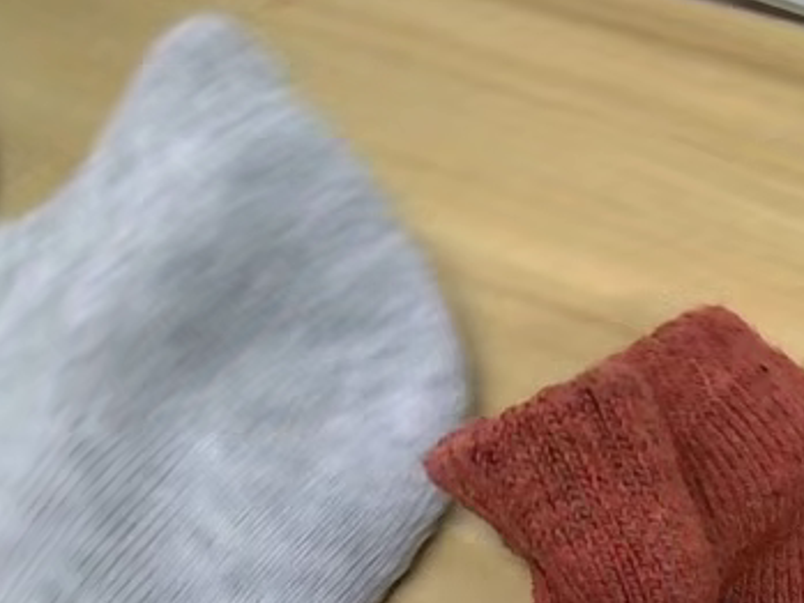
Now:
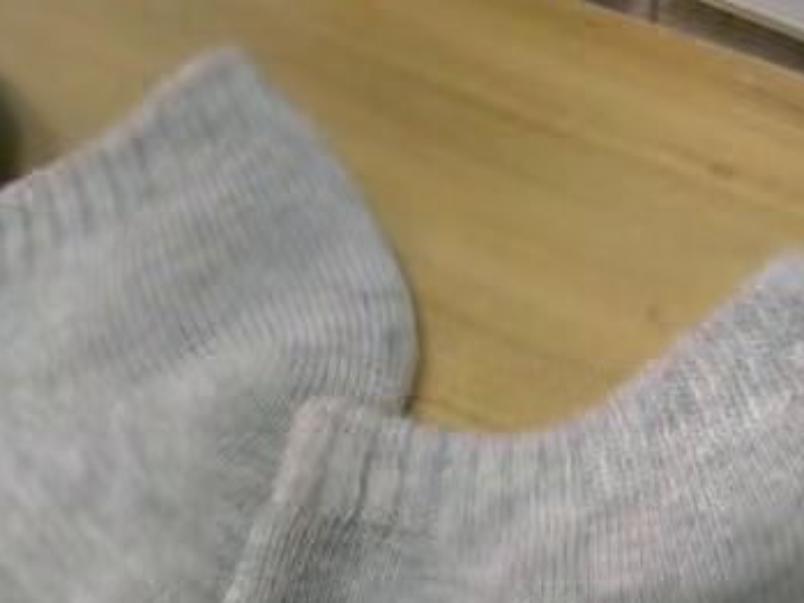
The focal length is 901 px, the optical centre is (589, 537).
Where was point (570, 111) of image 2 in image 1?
out of view
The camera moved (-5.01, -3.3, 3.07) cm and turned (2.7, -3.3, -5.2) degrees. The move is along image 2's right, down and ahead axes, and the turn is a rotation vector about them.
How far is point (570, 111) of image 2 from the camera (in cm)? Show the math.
Same point in image 1: out of view, so can't triangulate
Depth ≈ 14.8 cm
